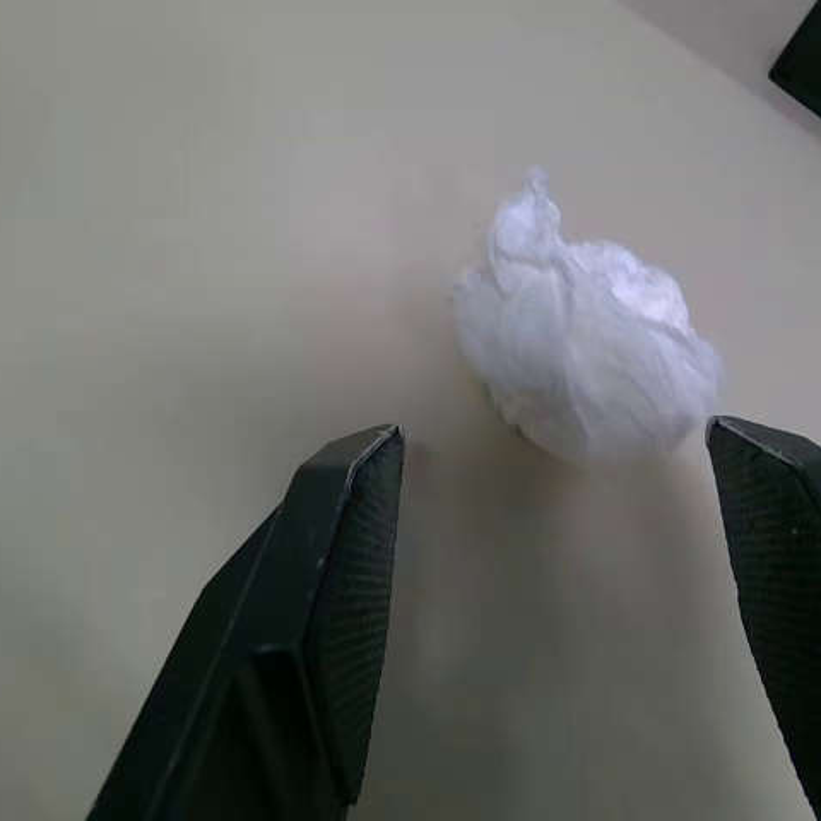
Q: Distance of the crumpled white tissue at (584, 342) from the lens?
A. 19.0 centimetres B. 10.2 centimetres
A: B.
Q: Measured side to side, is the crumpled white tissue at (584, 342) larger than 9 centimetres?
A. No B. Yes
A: A.
